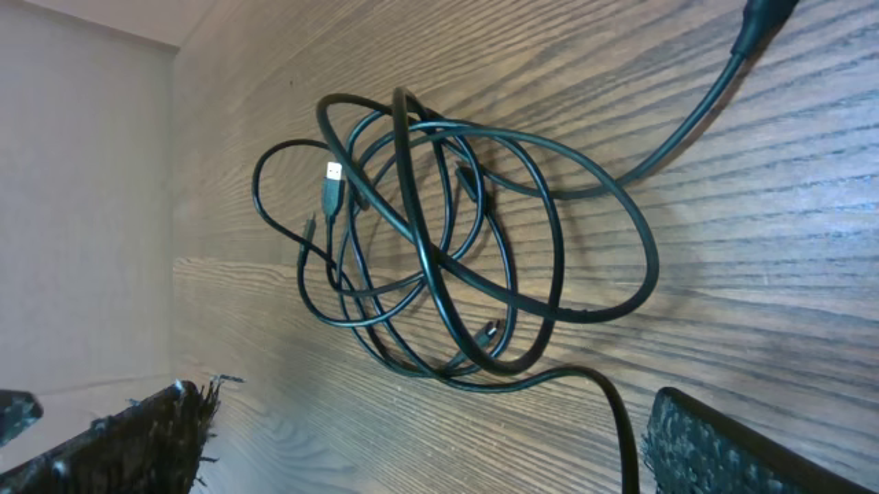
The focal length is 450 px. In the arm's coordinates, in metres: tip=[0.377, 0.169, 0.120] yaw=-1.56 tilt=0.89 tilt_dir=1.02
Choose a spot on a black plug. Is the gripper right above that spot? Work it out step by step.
Black plug: at (758, 29)
Where the gripper would land: (662, 330)
Offset right in the image ≈ 0.035 m
Offset up in the image ≈ 0.111 m
Image right, in the arm's axes = (cos(yaw), sin(yaw)) = (cos(-1.56), sin(-1.56)) = (0.011, -1.000)
Image up, in the arm's axes = (-sin(yaw), cos(yaw)) = (1.000, 0.011)
Move = offset right · image right + offset up · image up = 0.035 · (0.011, -1.000) + 0.111 · (1.000, 0.011) = (0.111, -0.034) m
Goal = tip + move = (0.377, 0.169) + (0.111, -0.034) = (0.488, 0.135) m
Distance to move = √(0.111² + (-0.034)²) = 0.116 m
Lined up (within 0.02 m)? 0.116 ≥ 0.02, so no
